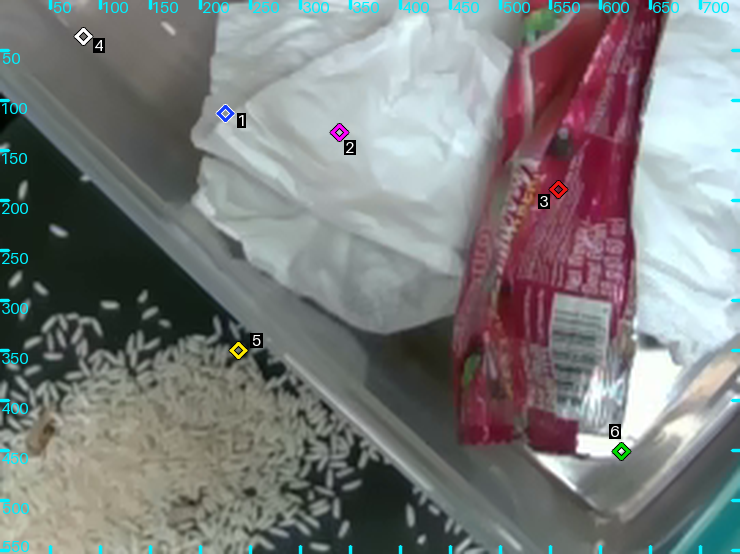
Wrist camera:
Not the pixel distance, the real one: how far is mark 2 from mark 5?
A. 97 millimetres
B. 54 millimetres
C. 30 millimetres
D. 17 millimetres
A. 97 millimetres
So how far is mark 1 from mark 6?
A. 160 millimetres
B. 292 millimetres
A. 160 millimetres
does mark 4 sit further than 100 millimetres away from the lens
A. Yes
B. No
A. Yes
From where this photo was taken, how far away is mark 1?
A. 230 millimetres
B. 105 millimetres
A. 230 millimetres
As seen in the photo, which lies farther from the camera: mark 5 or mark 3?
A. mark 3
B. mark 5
B. mark 5
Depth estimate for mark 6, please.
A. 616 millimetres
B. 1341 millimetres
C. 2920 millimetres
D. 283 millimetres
D. 283 millimetres
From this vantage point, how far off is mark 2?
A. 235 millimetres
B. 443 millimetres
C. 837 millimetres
A. 235 millimetres
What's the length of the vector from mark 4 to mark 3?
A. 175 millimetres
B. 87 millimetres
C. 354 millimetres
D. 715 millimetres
A. 175 millimetres
